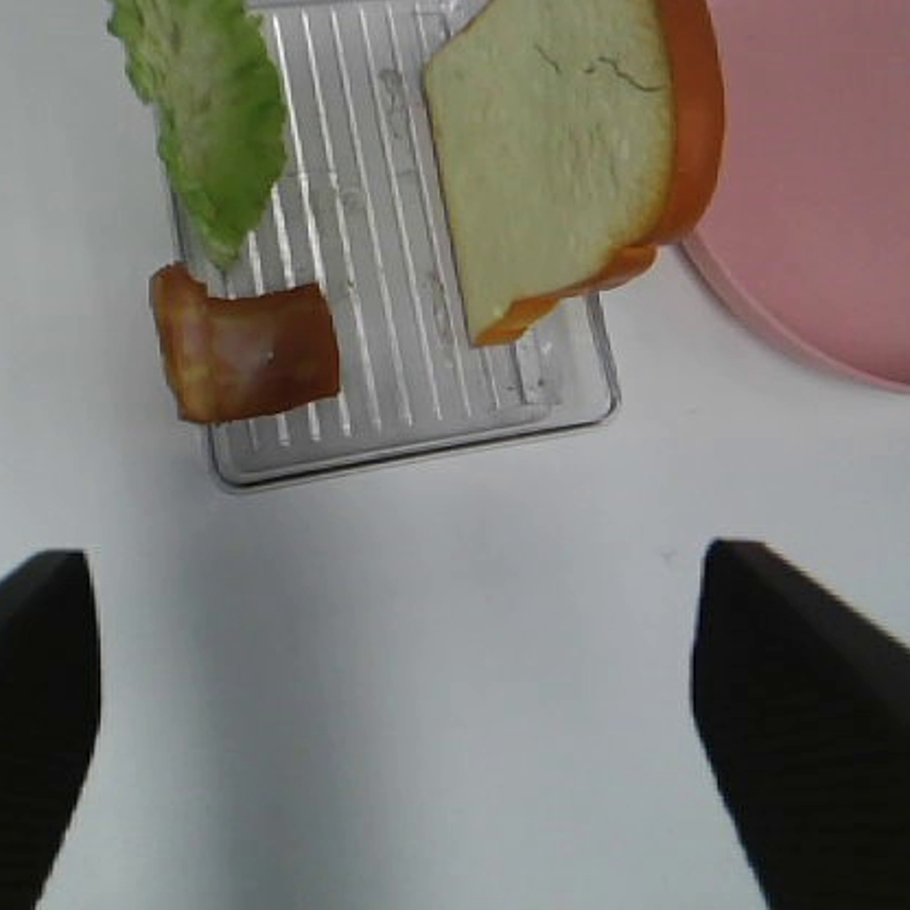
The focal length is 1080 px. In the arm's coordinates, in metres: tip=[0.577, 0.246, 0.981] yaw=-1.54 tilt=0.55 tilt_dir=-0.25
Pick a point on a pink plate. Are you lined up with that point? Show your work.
Pink plate: pixel (902, 222)
Where the gripper would land: (249, 550)
Error right in the image ≈ 0.255 m
Error up in the image ≈ 0.130 m
Image right, in the arm's axes = (cos(yaw), sin(yaw)) = (cos(-1.54), sin(-1.54)) = (0.031, -1.000)
Image up, in the arm's axes = (-sin(yaw), cos(yaw)) = (1.000, 0.031)
Move = error right * image right + error up * image up = 0.255 * (0.031, -1.000) + 0.130 * (1.000, 0.031) = (0.138, -0.251) m
Goal = tip + move = (0.577, 0.246) + (0.138, -0.251) = (0.715, -0.005) m
Length of the move = sqrt(0.138^2 + (-0.251)^2) = 0.286 m
Lined up (within 0.02 m)? 0.286 >= 0.02, so no
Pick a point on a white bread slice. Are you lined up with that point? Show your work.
White bread slice: pixel (576, 99)
Where the gripper would land: (249, 550)
Error right in the image ≈ 0.084 m
Error up in the image ≈ 0.131 m
Image right, in the arm's axes = (cos(yaw), sin(yaw)) = (cos(-1.54), sin(-1.54)) = (0.031, -1.000)
Image up, in the arm's axes = (-sin(yaw), cos(yaw)) = (1.000, 0.031)
Move = error right * image right + error up * image up = 0.084 * (0.031, -1.000) + 0.131 * (1.000, 0.031) = (0.134, -0.080) m
Goal = tip + move = (0.577, 0.246) + (0.134, -0.080) = (0.711, 0.166) m
Length of the move = sqrt(0.134^2 + (-0.080)^2) = 0.156 m
Lined up (within 0.02 m)? 0.156 >= 0.02, so no
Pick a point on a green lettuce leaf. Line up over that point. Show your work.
Green lettuce leaf: pixel (202, 66)
Where the gripper would land: (249, 550)
Error right in the image ≈ -0.022 m
Error up in the image ≈ 0.165 m
Image right, in the arm's axes = (cos(yaw), sin(yaw)) = (cos(-1.54), sin(-1.54)) = (0.031, -1.000)
Image up, in the arm's axes = (-sin(yaw), cos(yaw)) = (1.000, 0.031)
Move = error right * image right + error up * image up = -0.022 * (0.031, -1.000) + 0.165 * (1.000, 0.031) = (0.164, 0.027) m
Goal = tip + move = (0.577, 0.246) + (0.164, 0.027) = (0.741, 0.273) m
Length of the move = sqrt(0.164^2 + 0.027^2) = 0.166 m
Lined up before moving (within 0.02 m)? 0.166 >= 0.02, so no
